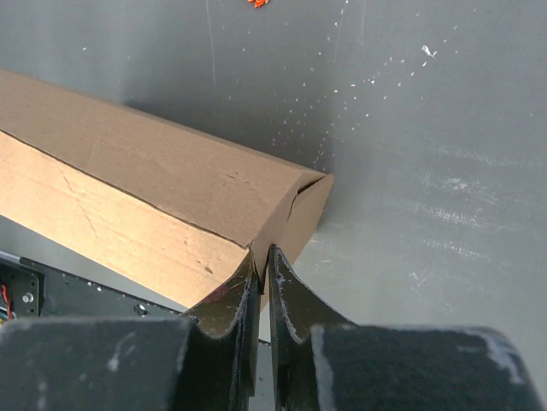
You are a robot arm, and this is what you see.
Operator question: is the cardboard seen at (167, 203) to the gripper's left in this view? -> yes
